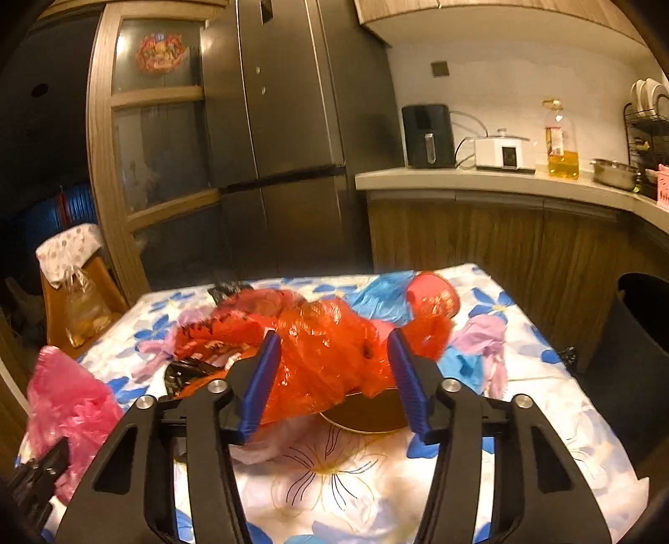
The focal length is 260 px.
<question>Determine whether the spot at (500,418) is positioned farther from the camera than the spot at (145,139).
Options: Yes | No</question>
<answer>No</answer>
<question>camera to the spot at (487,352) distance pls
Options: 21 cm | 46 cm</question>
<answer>21 cm</answer>
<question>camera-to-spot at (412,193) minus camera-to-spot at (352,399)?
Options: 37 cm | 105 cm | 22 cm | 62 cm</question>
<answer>62 cm</answer>
